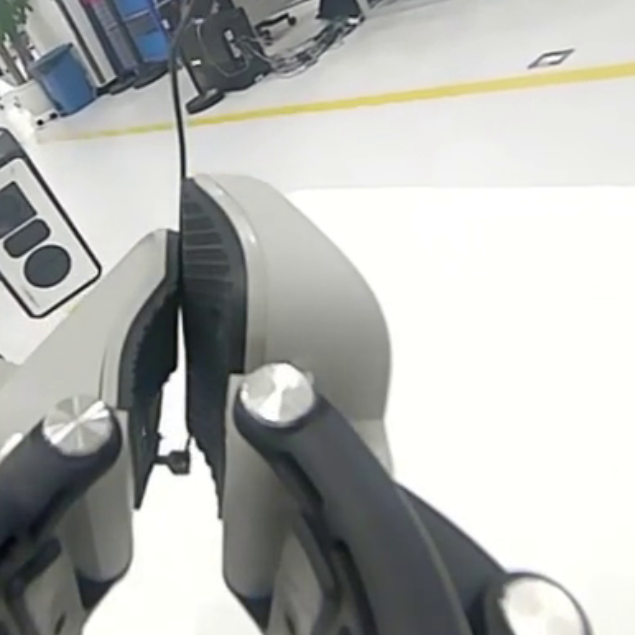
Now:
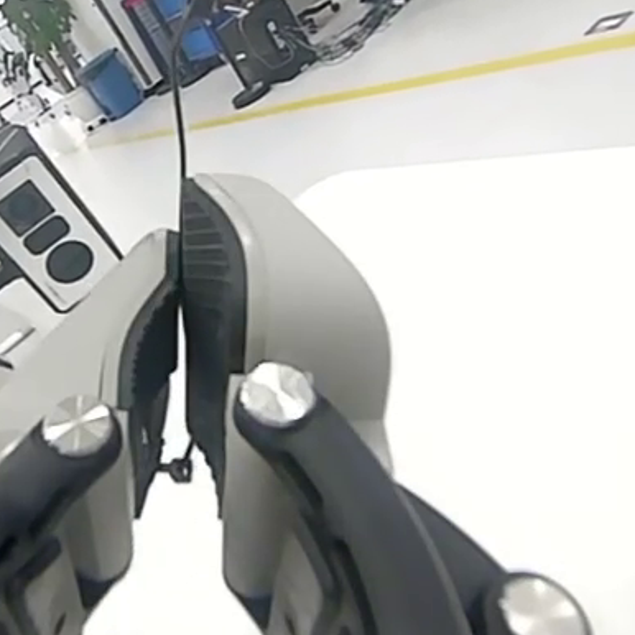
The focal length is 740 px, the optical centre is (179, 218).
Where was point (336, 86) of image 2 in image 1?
[290, 99]
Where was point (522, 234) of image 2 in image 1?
[475, 264]
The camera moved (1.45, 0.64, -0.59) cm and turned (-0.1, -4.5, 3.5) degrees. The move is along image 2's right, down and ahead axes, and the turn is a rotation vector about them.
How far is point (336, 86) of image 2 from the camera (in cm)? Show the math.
Same point in image 1: (290, 99)
Lens distortion: small
With the camera's turn undone = (290, 99) rotated by (0.1, 4.5, -3.5) degrees = (343, 87)
Shift in x = 343 - 336 = 7 px, too small to triangulate
Depth by eye: about 365.3 cm
